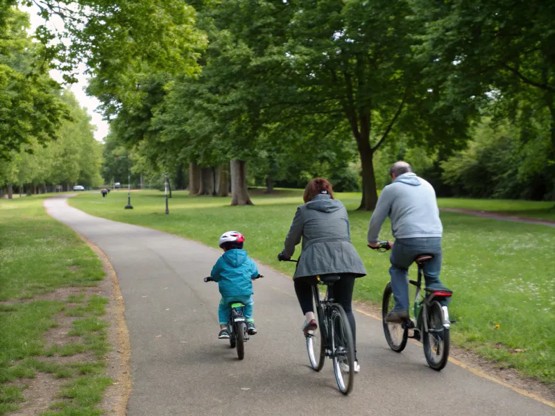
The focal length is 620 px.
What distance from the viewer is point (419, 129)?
31594 mm

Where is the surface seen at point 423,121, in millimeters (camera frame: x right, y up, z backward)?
(7345, 4344, -31422)

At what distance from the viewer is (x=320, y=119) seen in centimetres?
3309

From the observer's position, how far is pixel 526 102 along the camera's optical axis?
30797 millimetres

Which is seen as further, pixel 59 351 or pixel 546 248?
pixel 546 248

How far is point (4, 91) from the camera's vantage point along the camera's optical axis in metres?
21.7

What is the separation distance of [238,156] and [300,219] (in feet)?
77.8

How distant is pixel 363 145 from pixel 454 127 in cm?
450

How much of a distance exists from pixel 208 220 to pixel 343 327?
74.9ft

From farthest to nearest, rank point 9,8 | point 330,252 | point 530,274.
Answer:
point 9,8, point 530,274, point 330,252

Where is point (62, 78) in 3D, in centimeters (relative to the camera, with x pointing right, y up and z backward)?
(-650, 394, -1891)

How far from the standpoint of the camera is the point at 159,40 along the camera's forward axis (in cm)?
1848

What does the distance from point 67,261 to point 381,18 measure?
1708 cm

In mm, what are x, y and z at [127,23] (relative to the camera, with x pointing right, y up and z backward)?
(-4331, 5332, -18016)

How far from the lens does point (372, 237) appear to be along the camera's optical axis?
5969 millimetres

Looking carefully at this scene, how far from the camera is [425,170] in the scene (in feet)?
207

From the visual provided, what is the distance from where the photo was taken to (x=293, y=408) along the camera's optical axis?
15.6 feet

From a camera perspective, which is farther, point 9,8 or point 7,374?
point 9,8

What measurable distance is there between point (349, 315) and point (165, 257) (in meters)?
9.96

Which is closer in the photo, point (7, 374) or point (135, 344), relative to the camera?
point (7, 374)

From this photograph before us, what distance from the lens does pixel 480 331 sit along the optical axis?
23.2 ft

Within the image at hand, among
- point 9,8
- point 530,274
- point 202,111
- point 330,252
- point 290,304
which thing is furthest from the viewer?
point 202,111

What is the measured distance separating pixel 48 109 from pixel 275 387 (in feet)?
65.8
